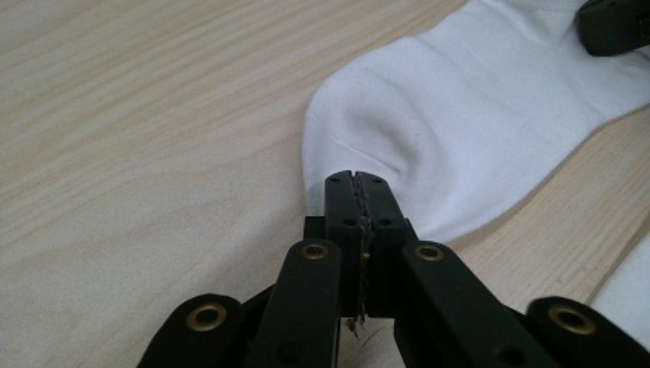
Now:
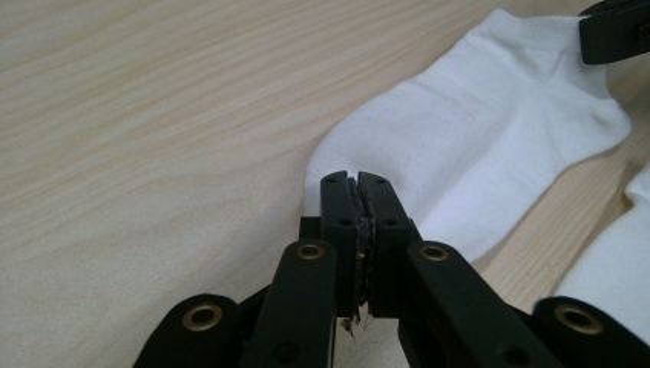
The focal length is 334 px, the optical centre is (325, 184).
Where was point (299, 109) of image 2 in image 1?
[293, 94]
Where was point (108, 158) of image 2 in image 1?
[81, 157]
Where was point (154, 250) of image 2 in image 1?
[128, 259]
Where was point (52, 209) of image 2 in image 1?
[20, 215]
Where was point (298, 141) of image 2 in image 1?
[290, 131]
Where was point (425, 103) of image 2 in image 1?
[437, 82]
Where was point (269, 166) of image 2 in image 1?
[257, 161]
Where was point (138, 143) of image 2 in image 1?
[114, 139]
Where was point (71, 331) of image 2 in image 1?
[35, 353]
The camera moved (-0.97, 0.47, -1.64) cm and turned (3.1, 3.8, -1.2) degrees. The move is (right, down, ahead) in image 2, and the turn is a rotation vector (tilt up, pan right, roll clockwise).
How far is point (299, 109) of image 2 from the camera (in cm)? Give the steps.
In image 1: (293, 94)
Lens distortion: small
Corrected for the turn = (293, 94) rotated by (-3.1, -3.8, 1.2) degrees = (273, 112)
Parallax in x = 273 - 299 = -26 px
Pixels from centre = 273 - 325 = -52 px
Depth = (focal length * move right - pixels from centre * move ahead) / parallax = (334 * (-0.97) - (-52) * (-1.64)) / (-26) = (-323.98 - 85.28) / (-26) = -409.26 / (-26) = 15.7 cm
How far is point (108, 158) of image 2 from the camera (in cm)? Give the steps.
In image 1: (81, 157)
Lens distortion: small
Corrected for the turn = (81, 157) rotated by (-3.1, -3.8, 1.2) degrees = (47, 169)
Parallax in x = 47 - 108 = -61 px
Pixels from centre = 47 - 325 = -278 px
Depth = (focal length * move right - pixels from centre * move ahead) / parallax = (334 * (-0.97) - (-278) * (-1.64)) / (-61) = (-323.98 - 455.92) / (-61) = -779.9 / (-61) = 12.8 cm
